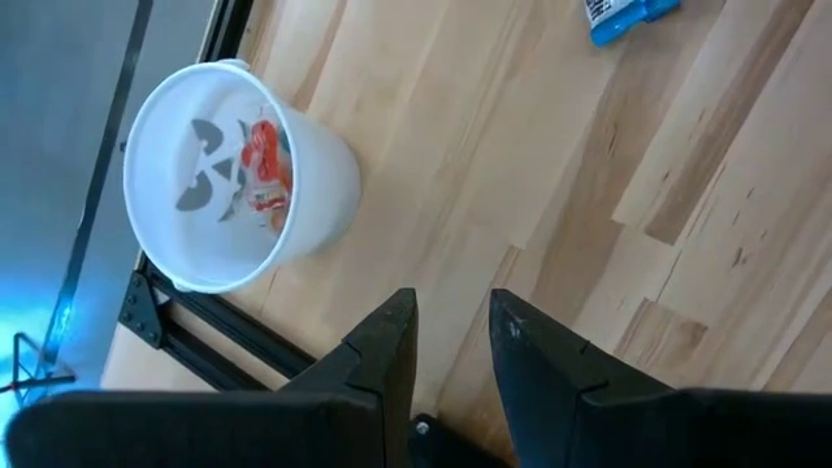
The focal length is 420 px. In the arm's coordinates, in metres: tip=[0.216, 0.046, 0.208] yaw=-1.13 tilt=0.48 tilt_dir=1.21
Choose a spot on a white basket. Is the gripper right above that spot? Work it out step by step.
White basket: at (229, 176)
Where the gripper would land: (533, 259)
Error right in the image ~ -0.253 m
Error up in the image ~ 0.069 m
Image right, in the arm's axes = (cos(yaw), sin(yaw)) = (cos(-1.13), sin(-1.13)) = (0.427, -0.904)
Image up, in the arm's axes = (-sin(yaw), cos(yaw)) = (0.904, 0.427)
Move = error right * image right + error up * image up = -0.253 * (0.427, -0.904) + 0.069 * (0.904, 0.427) = (-0.046, 0.258) m
Goal = tip + move = (0.216, 0.046) + (-0.046, 0.258) = (0.170, 0.304) m
Distance to move = sqrt((-0.046)**2 + 0.258**2) = 0.262 m
Lined up (within 0.02 m)? 0.262 >= 0.02, so no
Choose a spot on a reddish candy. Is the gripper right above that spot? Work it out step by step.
Reddish candy: at (264, 169)
Where the gripper would land: (533, 259)
Error right in the image ~ -0.191 m
Error up in the image ~ 0.068 m
Image right, in the arm's axes = (cos(yaw), sin(yaw)) = (cos(-1.13), sin(-1.13)) = (0.427, -0.904)
Image up, in the arm's axes = (-sin(yaw), cos(yaw)) = (0.904, 0.427)
Move = error right * image right + error up * image up = -0.191 * (0.427, -0.904) + 0.068 * (0.904, 0.427) = (-0.020, 0.202) m
Goal = tip + move = (0.216, 0.046) + (-0.020, 0.202) = (0.196, 0.248) m
Distance to move = sqrt((-0.020)**2 + 0.202**2) = 0.203 m
Lined up (within 0.02 m)? 0.203 >= 0.02, so no
